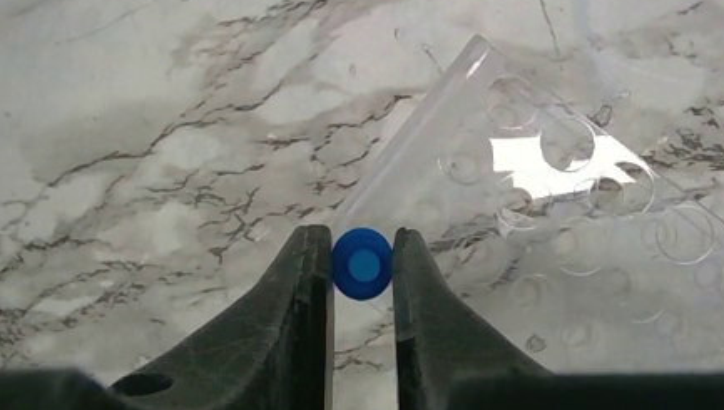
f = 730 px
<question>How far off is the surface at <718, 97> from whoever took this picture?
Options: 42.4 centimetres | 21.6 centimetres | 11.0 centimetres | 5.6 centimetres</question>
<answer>21.6 centimetres</answer>
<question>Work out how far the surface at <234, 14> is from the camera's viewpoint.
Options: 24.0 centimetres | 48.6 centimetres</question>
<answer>24.0 centimetres</answer>
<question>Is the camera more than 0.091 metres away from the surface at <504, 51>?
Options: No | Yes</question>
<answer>Yes</answer>
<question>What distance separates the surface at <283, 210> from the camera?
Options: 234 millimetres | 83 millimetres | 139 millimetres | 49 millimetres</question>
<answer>234 millimetres</answer>
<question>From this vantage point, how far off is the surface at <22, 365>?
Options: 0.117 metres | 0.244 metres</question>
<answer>0.244 metres</answer>
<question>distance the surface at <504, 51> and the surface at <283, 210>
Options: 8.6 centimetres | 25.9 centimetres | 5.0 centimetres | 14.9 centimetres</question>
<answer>8.6 centimetres</answer>
